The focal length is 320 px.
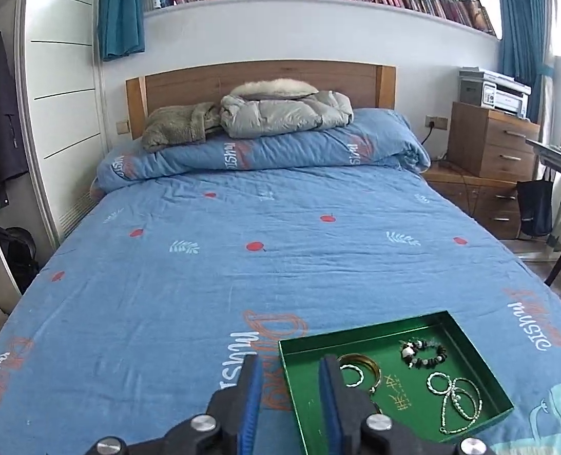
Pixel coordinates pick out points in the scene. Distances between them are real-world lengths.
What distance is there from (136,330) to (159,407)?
0.182m

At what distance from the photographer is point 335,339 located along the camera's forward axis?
1.509 ft

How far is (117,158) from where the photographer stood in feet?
4.323

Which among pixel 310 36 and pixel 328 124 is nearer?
pixel 328 124

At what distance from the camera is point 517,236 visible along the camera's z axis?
5.889 ft

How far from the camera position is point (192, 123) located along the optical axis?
132.0cm

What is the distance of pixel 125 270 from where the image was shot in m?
0.700

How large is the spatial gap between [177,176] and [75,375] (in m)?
1.066

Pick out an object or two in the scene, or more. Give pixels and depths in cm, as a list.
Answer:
- blue bedspread [193, 293]: 60.5 cm
- green tray [449, 324]: 46.8 cm

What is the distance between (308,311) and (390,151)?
3.644 ft

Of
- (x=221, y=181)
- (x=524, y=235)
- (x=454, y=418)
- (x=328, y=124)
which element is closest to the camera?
(x=454, y=418)

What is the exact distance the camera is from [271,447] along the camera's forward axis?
31.9 centimetres

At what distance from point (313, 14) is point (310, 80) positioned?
0.450m

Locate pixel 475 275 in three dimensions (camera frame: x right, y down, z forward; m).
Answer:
(0.460, 0.098, 0.638)

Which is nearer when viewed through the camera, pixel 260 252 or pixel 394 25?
pixel 260 252

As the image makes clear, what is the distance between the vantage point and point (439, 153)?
196.0cm

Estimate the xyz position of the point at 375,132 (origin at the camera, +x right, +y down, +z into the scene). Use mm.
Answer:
(448, -469, 1422)

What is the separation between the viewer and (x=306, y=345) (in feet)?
1.490
